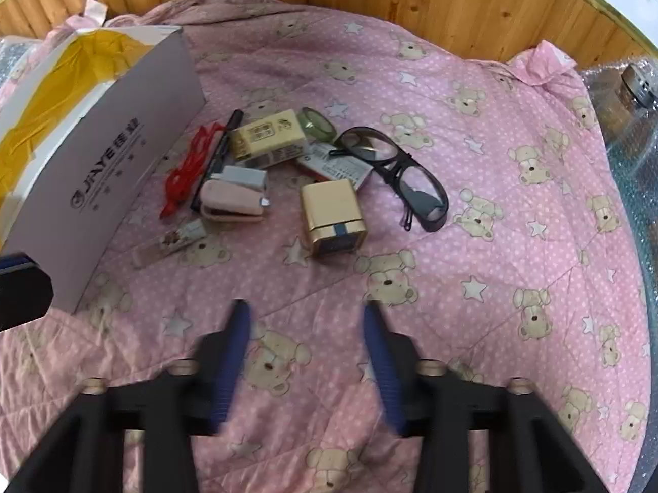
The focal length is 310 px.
Suppose someone pokes the pink stapler so it slides left in the picture; does it go away from the centre or toward the centre of the frame?
away from the centre

With 12 o'clock as straight ahead, which is closer to the direction of the pink stapler for a viewer at the camera looking where it looks: 9 o'clock or 3 o'clock?
9 o'clock

